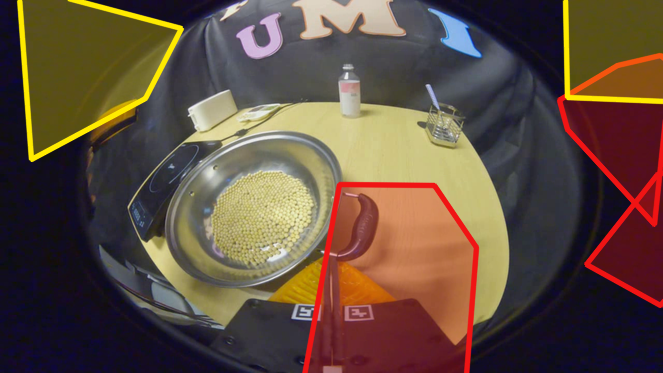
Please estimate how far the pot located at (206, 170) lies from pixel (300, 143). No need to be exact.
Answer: 7 inches
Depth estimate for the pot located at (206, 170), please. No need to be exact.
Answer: 9 inches
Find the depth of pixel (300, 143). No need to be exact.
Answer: 10 inches
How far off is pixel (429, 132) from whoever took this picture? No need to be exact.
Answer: 14 inches
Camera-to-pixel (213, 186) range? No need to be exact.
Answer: 10 inches
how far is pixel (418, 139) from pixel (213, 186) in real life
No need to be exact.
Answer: 19 inches
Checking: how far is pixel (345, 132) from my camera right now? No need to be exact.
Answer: 16 inches
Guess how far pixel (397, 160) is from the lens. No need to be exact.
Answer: 12 inches
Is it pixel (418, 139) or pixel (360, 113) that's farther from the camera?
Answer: pixel (360, 113)
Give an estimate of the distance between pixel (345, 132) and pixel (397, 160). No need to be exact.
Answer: 6 inches
